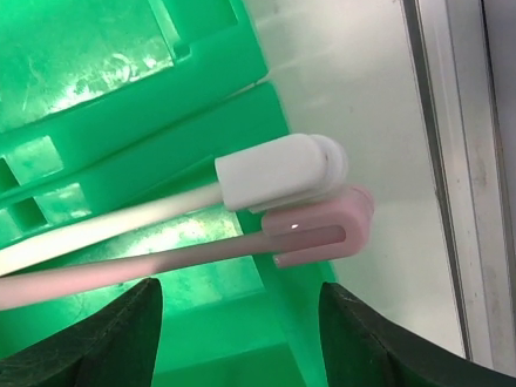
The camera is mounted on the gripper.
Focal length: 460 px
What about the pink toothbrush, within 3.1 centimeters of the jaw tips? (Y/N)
N.
